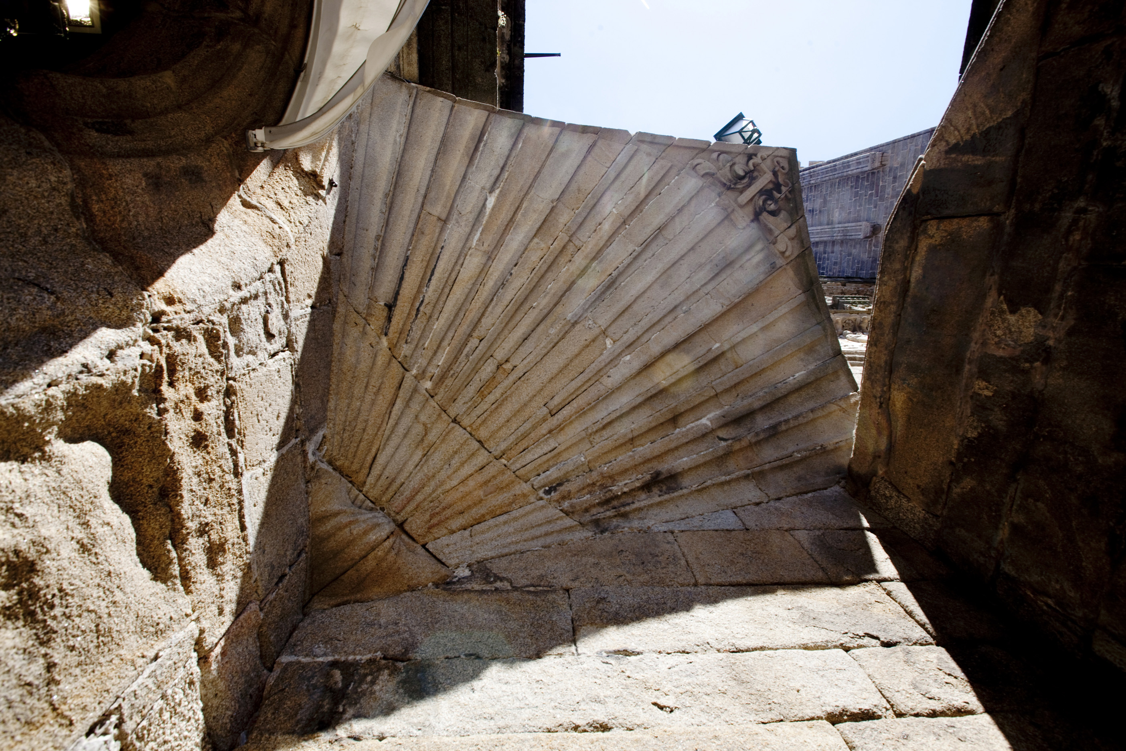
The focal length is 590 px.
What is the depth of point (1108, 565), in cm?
209.4
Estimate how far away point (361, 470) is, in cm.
283.3
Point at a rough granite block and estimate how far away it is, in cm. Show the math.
Position in the image: (566, 695)
Opposite edges: (265, 699), (873, 686)
Apparent span = √((873 − 265)² + (699 − 686)²) = 608 px
Real span ≈ 213.8 cm
Distance = focal length × real span ÷ apparent span = 590 × 213.8 ÷ 608 = 207.5 cm
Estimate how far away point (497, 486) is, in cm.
299.3
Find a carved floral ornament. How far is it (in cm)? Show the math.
Position in the image: (757, 191)
Opposite edges: (721, 151), (800, 249)
Apparent span = √((800 − 721)² + (249 − 151)²) = 126 px
Real span ≈ 69.2 cm
Distance = focal length × real span ÷ apparent span = 590 × 69.2 ÷ 126 = 324.0 cm
